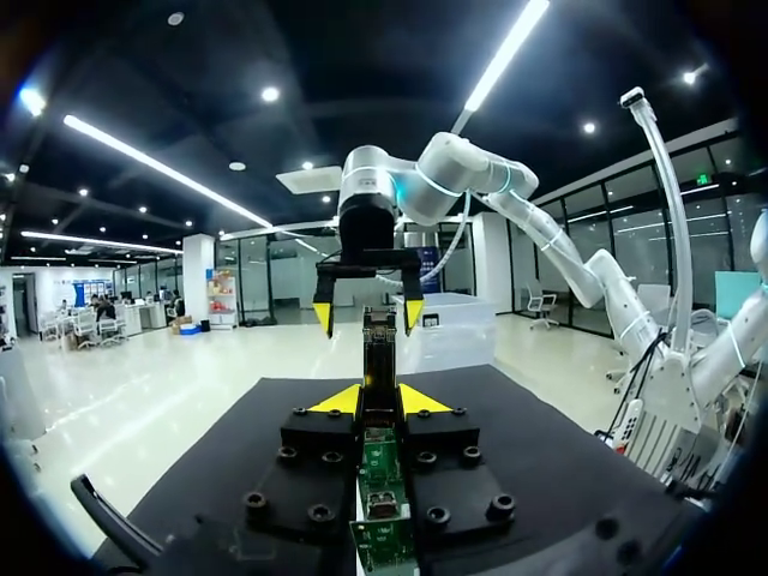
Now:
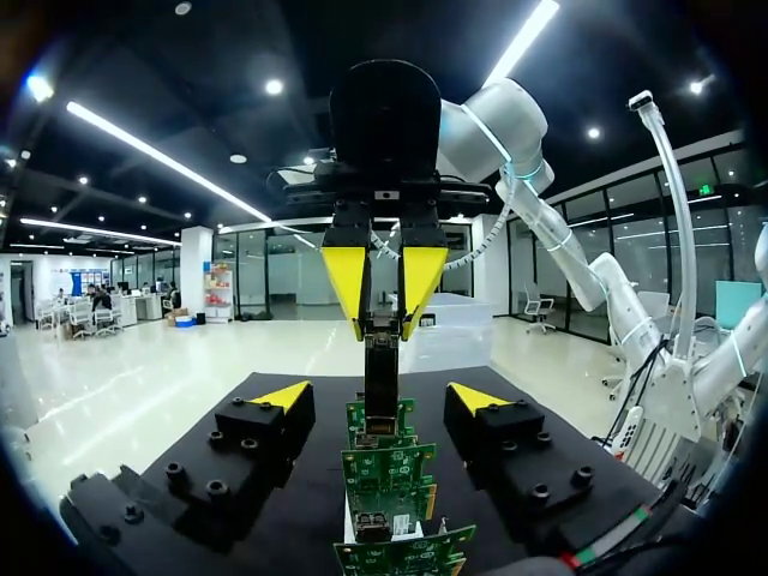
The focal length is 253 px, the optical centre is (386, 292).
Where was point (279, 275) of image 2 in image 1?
[281, 280]
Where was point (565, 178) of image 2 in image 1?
[564, 173]
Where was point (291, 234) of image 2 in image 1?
[292, 239]
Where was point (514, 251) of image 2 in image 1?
[515, 248]
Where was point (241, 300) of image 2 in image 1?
[245, 306]
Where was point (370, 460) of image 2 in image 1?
[378, 451]
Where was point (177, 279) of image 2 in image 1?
[180, 286]
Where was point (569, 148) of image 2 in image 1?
[566, 144]
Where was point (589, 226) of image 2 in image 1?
[589, 220]
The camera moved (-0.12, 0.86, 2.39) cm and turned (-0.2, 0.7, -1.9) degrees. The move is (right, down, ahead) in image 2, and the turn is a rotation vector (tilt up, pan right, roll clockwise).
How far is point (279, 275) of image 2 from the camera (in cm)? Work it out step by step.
In image 1: (281, 280)
Lens distortion: too large to triangulate
Depth by eye ~ 537.0 cm
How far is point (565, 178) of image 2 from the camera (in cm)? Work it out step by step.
In image 1: (564, 173)
Lens distortion: too large to triangulate
Depth by eye ~ 311.8 cm
